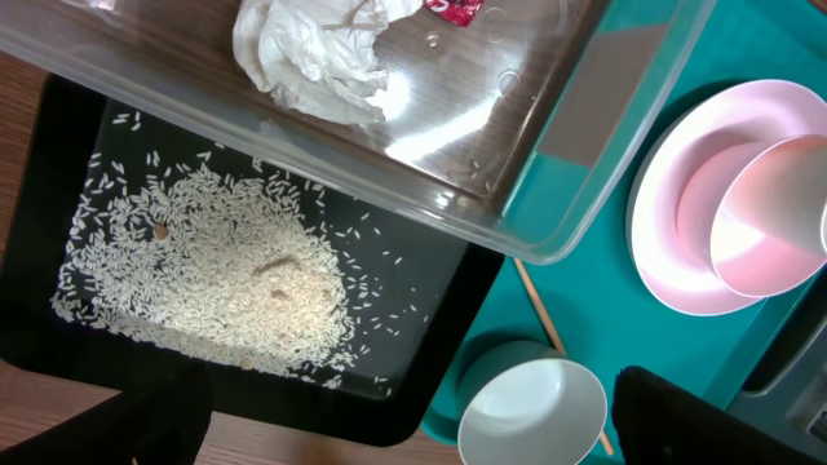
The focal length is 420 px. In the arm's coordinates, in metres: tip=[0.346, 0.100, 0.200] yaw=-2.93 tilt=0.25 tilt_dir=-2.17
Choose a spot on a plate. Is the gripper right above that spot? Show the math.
Plate: at (765, 110)
Where the gripper would land: (358, 200)
Offset right in the image ≈ 0.299 m
Offset up in the image ≈ 0.065 m
Image right, in the arm's axes = (cos(yaw), sin(yaw)) = (cos(-2.93), sin(-2.93)) = (-0.978, -0.210)
Image up, in the arm's axes = (-sin(yaw), cos(yaw)) = (0.210, -0.978)
Move = offset right · image right + offset up · image up = 0.299 · (-0.978, -0.210) + 0.065 · (0.210, -0.978) = (-0.279, -0.126) m
Goal = tip + move = (0.346, 0.100) + (-0.279, -0.126) = (0.067, -0.026) m
Distance to move = √((-0.279)² + (-0.126)²) = 0.306 m
Lined up (within 0.02 m)? 0.306 ≥ 0.02, so no
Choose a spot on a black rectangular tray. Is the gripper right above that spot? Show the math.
Black rectangular tray: at (53, 348)
Where the gripper would land: (358, 200)
Offset right in the image ≈ -0.203 m
Offset up in the image ≈ -0.092 m
Image right, in the arm's axes = (cos(yaw), sin(yaw)) = (cos(-2.93), sin(-2.93)) = (-0.978, -0.210)
Image up, in the arm's axes = (-sin(yaw), cos(yaw)) = (0.210, -0.978)
Move = offset right · image right + offset up · image up = -0.203 · (-0.978, -0.210) + (-0.092) · (0.210, -0.978) = (0.179, 0.133) m
Goal = tip + move = (0.346, 0.100) + (0.179, 0.133) = (0.525, 0.233) m
Distance to move = √(0.179² + 0.133²) = 0.223 m
Lined up (within 0.02 m)? 0.223 ≥ 0.02, so no
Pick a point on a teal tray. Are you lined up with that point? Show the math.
Teal tray: at (622, 331)
Where the gripper would land: (358, 200)
Offset right in the image ≈ 0.224 m
Offset up in the image ≈ -0.122 m
Image right, in the arm's axes = (cos(yaw), sin(yaw)) = (cos(-2.93), sin(-2.93)) = (-0.978, -0.210)
Image up, in the arm's axes = (-sin(yaw), cos(yaw)) = (0.210, -0.978)
Move = offset right · image right + offset up · image up = 0.224 · (-0.978, -0.210) + (-0.122) · (0.210, -0.978) = (-0.245, 0.072) m
Goal = tip + move = (0.346, 0.100) + (-0.245, 0.072) = (0.101, 0.172) m
Distance to move = √((-0.245)² + 0.072²) = 0.255 m
Lined up (within 0.02 m)? 0.255 ≥ 0.02, so no
